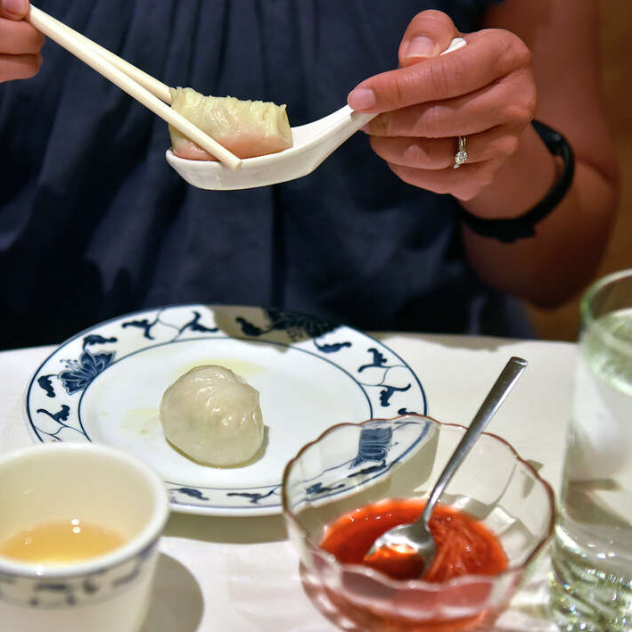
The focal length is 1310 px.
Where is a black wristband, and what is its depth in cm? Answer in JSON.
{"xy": [541, 208], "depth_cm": 61.9}
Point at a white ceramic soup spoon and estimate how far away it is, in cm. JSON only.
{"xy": [287, 160], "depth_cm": 53.4}
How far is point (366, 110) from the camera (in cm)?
52.2
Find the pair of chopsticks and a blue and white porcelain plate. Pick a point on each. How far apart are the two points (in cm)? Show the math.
Pair of chopsticks: pixel (129, 80), depth: about 53.0 cm
Blue and white porcelain plate: pixel (242, 343), depth: about 58.9 cm
Difference across the image: about 11.8 cm
Depth difference = 58.9 - 53.0 = 5.9 cm
Total distance = sqrt(difference across the image^2 + depth difference^2) = sqrt(11.8^2 + 5.9^2) = 13.2 cm
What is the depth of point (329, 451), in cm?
47.6
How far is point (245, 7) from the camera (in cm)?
65.6
